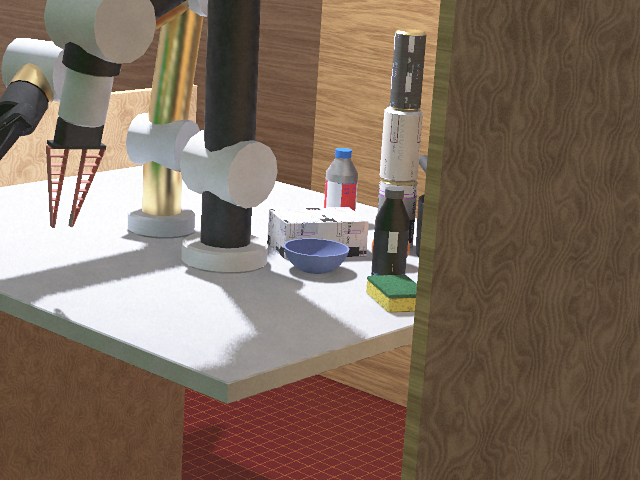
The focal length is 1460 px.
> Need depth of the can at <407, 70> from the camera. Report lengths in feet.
Around 8.0 feet
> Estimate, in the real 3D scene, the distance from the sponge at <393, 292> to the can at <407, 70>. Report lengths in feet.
Around 1.5 feet
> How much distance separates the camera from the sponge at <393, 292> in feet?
Around 7.2 feet
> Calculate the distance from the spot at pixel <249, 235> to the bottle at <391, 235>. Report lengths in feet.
Around 0.8 feet
